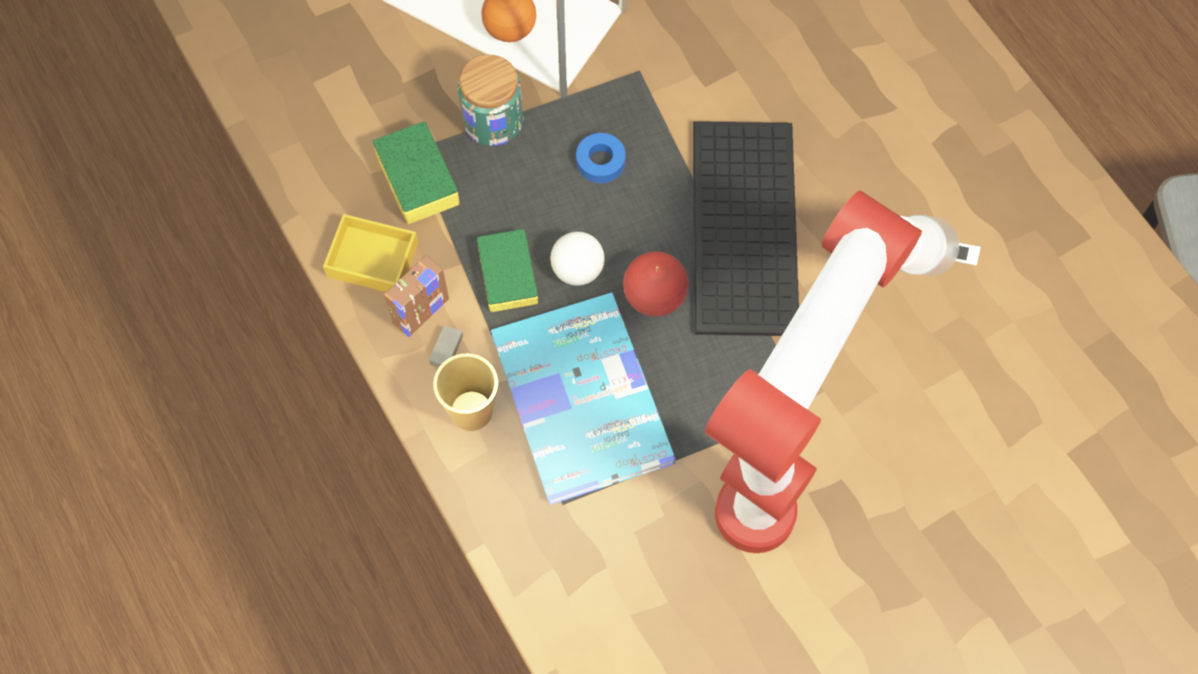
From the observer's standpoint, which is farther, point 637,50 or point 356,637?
point 356,637

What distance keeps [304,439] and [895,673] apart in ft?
4.193

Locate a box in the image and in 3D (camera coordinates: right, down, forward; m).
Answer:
[417,296], at (-0.218, -0.049, 1.864)

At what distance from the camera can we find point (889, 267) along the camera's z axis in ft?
5.282

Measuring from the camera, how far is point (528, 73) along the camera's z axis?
2.075m

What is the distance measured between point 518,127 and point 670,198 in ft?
0.722

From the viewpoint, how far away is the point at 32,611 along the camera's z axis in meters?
2.582

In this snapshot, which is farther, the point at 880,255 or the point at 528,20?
the point at 528,20

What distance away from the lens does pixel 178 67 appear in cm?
299.8

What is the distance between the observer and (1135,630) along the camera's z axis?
5.876ft

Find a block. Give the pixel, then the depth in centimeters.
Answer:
[446,345], 191.1 centimeters

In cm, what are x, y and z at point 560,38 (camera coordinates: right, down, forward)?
(-4.8, -37.2, 194.0)

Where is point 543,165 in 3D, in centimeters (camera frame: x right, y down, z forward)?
(-7.2, -22.4, 202.6)

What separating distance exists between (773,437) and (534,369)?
569mm

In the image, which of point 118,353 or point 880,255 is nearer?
point 880,255

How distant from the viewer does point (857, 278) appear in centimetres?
155.6

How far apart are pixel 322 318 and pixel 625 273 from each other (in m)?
1.029

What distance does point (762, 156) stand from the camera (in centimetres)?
201.2

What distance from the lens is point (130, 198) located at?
9.470ft
